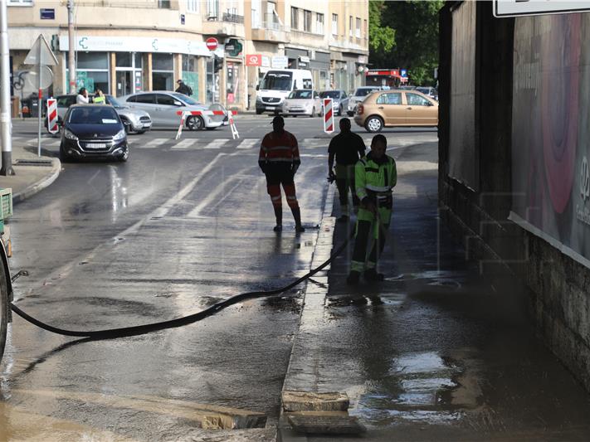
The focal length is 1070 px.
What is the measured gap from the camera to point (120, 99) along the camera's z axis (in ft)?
139

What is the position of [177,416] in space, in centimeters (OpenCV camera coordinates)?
(-72, 121, 657)

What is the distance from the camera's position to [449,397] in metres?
6.64

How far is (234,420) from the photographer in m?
6.53

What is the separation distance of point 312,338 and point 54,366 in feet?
6.52

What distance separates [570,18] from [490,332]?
271 centimetres

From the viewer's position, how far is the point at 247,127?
137ft

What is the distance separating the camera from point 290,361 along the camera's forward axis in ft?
24.6

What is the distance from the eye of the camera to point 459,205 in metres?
13.9

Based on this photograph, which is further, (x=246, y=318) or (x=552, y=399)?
(x=246, y=318)

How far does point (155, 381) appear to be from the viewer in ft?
24.3

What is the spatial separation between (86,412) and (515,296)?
13.8ft

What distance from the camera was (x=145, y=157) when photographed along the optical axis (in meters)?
28.6

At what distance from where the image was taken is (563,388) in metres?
6.74

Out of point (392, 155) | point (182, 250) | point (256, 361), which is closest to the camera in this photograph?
point (256, 361)

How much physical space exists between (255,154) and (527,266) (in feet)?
68.4

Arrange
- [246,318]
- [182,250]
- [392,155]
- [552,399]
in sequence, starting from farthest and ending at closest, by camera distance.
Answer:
[392,155]
[182,250]
[246,318]
[552,399]

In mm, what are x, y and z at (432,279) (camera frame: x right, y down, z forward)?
(1436, 614, 11130)

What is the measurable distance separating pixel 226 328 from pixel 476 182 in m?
3.99

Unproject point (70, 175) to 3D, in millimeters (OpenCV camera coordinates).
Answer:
(-5217, -1059, 24732)

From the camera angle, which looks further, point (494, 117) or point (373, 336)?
point (494, 117)

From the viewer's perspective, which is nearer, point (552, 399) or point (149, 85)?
point (552, 399)

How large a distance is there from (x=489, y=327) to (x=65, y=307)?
403 cm
